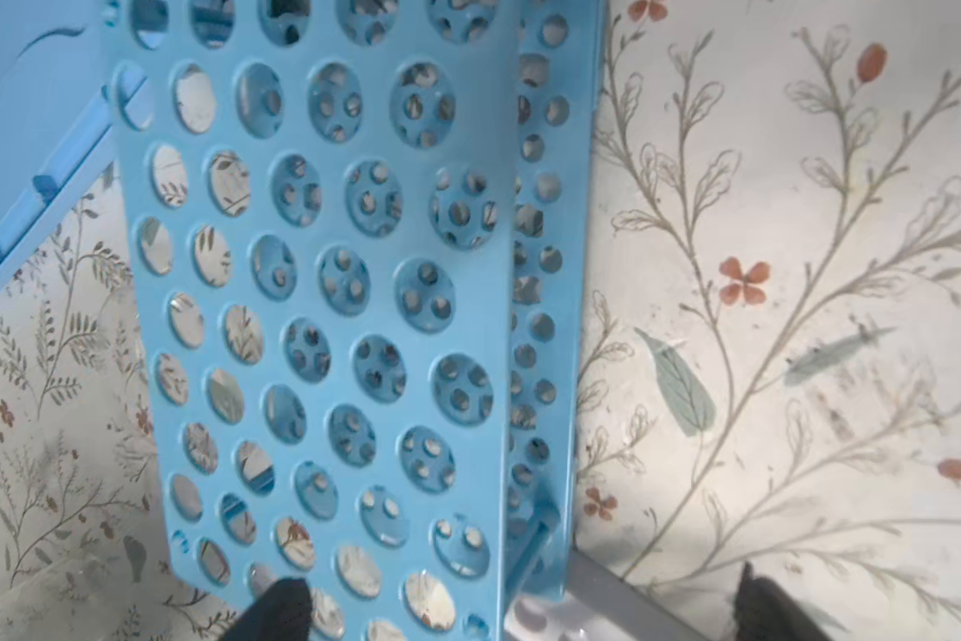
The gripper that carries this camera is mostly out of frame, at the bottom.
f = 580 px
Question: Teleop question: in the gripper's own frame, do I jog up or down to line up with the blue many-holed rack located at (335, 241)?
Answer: up

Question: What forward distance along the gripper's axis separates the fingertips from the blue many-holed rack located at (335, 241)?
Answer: 6.8 centimeters

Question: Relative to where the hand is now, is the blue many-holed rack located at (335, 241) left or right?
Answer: left

